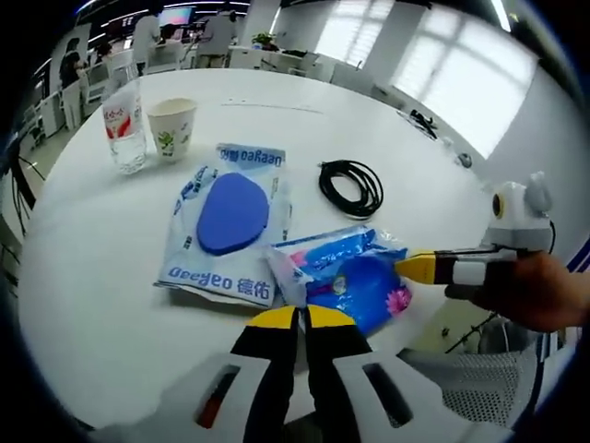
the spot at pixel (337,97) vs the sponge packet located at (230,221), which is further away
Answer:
the spot at pixel (337,97)
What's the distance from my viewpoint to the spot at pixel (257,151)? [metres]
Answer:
~0.257 m
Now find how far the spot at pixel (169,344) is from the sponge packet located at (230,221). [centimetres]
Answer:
~14.0 cm
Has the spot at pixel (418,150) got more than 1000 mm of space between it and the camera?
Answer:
no
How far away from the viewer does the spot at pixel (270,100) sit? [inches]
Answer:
~19.3 in
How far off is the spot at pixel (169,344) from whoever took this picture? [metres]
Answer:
~0.112 m
